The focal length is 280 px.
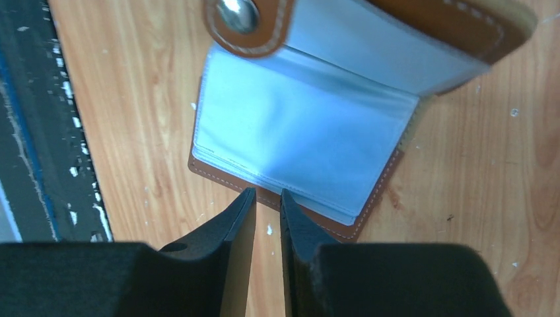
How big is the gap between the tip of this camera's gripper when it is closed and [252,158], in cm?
2.0

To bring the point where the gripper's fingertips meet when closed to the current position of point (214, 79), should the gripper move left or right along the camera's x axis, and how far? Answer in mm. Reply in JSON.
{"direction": "left", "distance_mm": 25}

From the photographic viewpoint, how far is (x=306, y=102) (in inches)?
5.18

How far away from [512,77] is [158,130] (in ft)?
0.592

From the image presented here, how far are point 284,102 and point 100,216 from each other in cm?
18.6

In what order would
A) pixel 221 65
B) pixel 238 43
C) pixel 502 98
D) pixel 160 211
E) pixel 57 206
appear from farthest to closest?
1. pixel 57 206
2. pixel 160 211
3. pixel 221 65
4. pixel 502 98
5. pixel 238 43

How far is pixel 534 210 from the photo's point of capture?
0.391 feet

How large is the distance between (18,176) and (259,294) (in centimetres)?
23.0

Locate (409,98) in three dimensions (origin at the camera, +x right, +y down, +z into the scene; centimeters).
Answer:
(5.6, -2.5, 12.0)

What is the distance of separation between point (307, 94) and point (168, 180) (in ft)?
0.369

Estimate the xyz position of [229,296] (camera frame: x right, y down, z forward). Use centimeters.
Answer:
(-1.2, 3.5, 7.1)

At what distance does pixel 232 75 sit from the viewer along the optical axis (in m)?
0.138

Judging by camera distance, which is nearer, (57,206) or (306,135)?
(306,135)

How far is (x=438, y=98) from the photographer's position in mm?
121

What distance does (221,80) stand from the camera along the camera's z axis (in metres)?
0.140

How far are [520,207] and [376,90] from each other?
79 millimetres

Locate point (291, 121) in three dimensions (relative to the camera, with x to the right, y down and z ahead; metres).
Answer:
(0.007, -0.017, 0.137)

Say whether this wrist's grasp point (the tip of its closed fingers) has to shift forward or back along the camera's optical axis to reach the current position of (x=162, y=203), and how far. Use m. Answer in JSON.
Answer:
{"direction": "forward", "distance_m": 0.046}

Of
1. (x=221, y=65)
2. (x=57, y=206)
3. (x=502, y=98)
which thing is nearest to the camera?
(x=502, y=98)

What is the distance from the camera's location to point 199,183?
0.588ft

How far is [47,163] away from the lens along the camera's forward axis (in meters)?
0.227

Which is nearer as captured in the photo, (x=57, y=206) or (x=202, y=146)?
(x=202, y=146)

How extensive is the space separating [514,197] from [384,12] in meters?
0.108

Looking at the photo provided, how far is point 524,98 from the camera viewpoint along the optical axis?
11.0 cm

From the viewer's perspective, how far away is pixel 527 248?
124 millimetres

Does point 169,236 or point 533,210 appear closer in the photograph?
point 533,210

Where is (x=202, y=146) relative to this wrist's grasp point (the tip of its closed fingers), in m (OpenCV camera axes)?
(-0.036, -0.025, 0.008)
